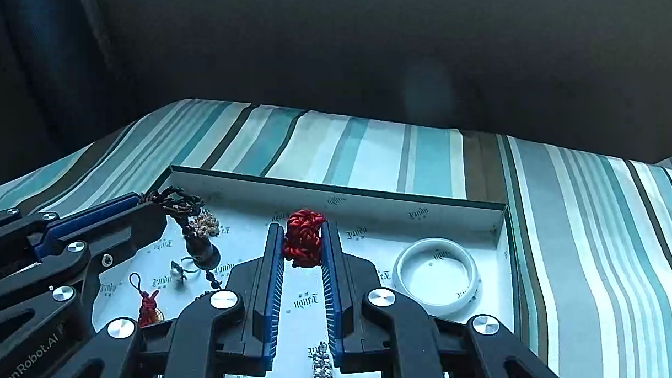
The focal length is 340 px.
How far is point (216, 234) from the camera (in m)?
0.303
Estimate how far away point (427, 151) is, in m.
0.380
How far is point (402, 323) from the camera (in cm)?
6.9
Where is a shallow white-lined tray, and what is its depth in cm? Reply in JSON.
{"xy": [453, 206], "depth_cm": 25.9}
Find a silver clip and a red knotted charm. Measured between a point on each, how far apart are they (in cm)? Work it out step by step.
Silver clip: at (321, 371), depth ≈ 19.0 cm
Red knotted charm: at (305, 237), depth ≈ 11.8 cm
Gap across the image ≈ 11.7 cm
Depth gap = 19.0 − 11.8 = 7.2 cm
Total distance = √(gap across the image² + depth gap²) = √(11.7² + 7.2²) = 13.7 cm
